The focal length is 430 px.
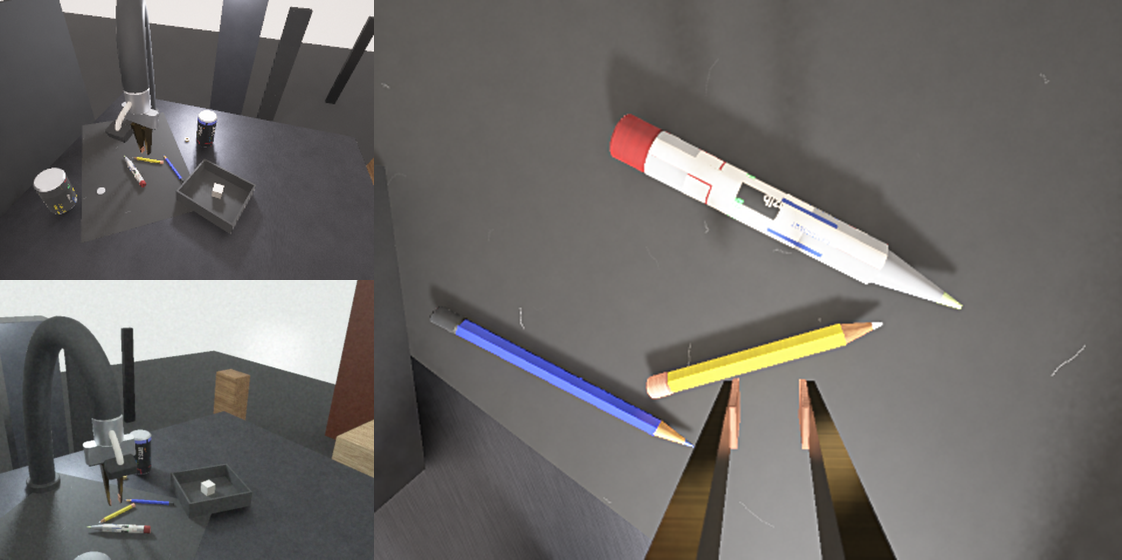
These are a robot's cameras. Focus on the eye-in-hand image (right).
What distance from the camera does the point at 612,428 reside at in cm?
20.8

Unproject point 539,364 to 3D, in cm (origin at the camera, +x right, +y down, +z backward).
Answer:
(-9.4, 3.9, -19.4)

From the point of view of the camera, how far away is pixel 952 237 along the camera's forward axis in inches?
6.78

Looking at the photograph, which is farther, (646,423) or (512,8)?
(646,423)

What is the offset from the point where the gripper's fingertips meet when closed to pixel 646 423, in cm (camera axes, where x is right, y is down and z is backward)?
(-5.4, 2.3, -4.2)

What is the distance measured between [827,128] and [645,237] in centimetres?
8.6

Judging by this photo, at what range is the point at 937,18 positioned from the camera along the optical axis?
0.152 metres

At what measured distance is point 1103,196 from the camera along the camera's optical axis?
0.164m

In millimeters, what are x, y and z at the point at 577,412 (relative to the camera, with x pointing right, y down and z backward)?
(-82, 64, -207)

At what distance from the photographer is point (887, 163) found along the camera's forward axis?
167 millimetres

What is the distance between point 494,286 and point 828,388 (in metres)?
0.158

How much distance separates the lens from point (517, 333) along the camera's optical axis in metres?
0.198

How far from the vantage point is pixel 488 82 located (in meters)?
0.169

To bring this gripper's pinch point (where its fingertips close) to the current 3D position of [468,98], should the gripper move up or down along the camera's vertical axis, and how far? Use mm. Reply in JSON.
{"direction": "up", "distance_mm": 115}

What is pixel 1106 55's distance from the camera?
0.152 metres

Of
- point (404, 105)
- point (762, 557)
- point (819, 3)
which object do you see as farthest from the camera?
point (762, 557)

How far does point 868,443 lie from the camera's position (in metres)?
0.200

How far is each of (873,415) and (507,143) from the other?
0.196 metres

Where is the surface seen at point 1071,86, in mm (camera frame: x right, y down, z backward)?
(117, -70, -155)

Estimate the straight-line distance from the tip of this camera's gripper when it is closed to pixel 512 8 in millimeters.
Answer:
174

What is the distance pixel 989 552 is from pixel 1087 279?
0.141 m

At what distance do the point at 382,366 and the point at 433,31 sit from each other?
0.144 metres

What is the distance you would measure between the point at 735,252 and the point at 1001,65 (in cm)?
11.9

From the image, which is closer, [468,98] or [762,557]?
[468,98]

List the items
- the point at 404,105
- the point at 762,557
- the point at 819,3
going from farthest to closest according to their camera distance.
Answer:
the point at 762,557 > the point at 404,105 > the point at 819,3
